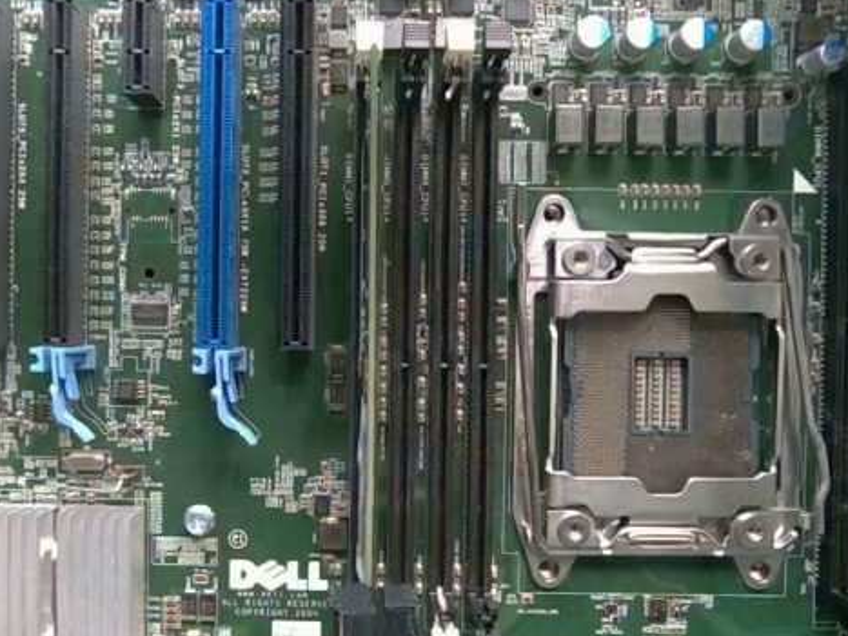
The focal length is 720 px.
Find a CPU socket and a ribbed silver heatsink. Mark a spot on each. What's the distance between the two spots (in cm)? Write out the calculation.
CPU socket: pixel (663, 389), depth ≈ 19.2 cm
Ribbed silver heatsink: pixel (55, 584), depth ≈ 18.8 cm
Gap across the image ≈ 17.1 cm
Depth gap = 19.2 - 18.8 = 0.4 cm
Straight-line distance = √(gap across the image² + depth gap²) = √(17.1² + 0.4²) = 17.1 cm
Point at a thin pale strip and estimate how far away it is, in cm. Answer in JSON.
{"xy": [369, 351], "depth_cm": 19.0}
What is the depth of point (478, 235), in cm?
19.1
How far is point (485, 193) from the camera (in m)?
0.192
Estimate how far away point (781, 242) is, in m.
0.188
